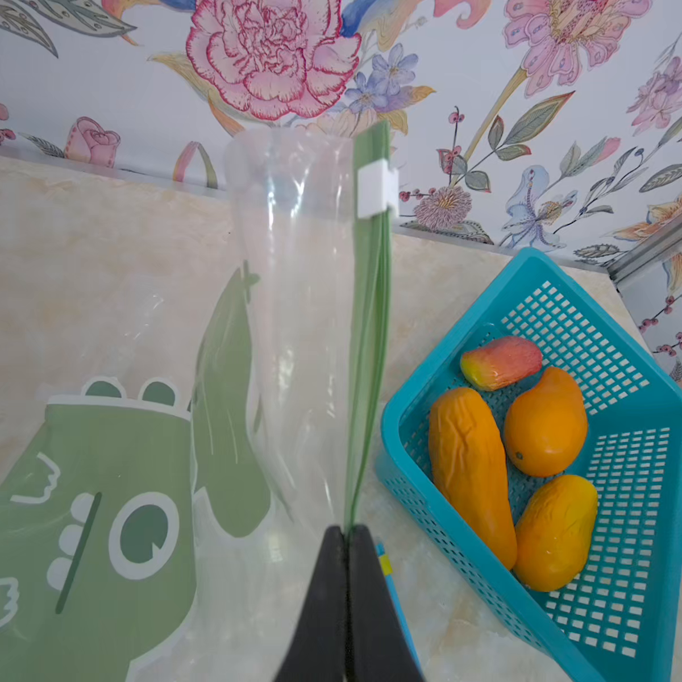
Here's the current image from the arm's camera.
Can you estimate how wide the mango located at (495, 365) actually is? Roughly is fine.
0.05 metres
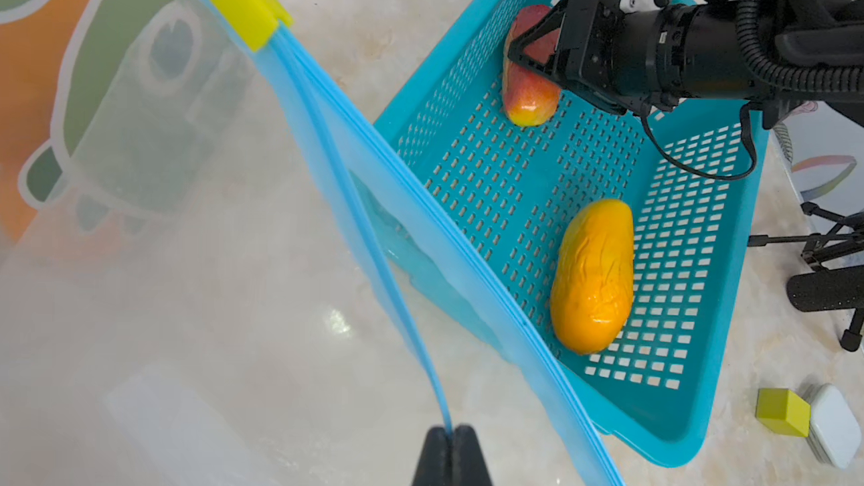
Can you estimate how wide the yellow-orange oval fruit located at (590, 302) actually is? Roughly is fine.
0.06 metres
